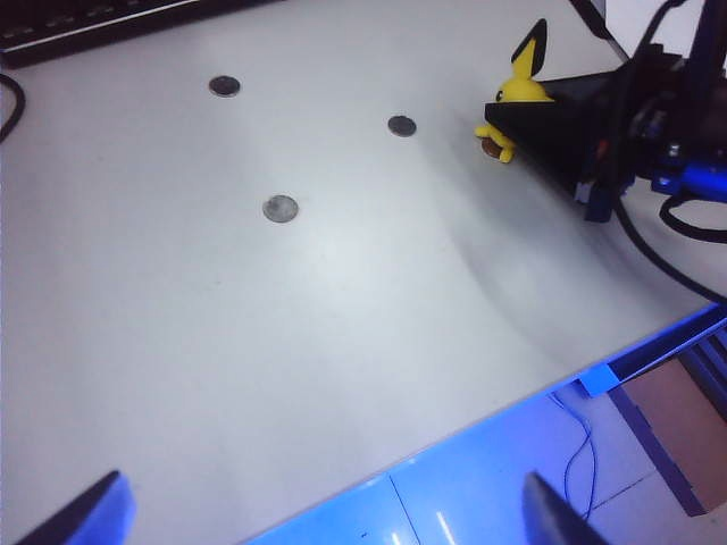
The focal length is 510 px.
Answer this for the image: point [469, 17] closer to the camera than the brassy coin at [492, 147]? No
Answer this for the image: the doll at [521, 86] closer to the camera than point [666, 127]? No
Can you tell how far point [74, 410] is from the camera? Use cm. 21.6 cm
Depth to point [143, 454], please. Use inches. 8.3 in
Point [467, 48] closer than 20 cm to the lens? No
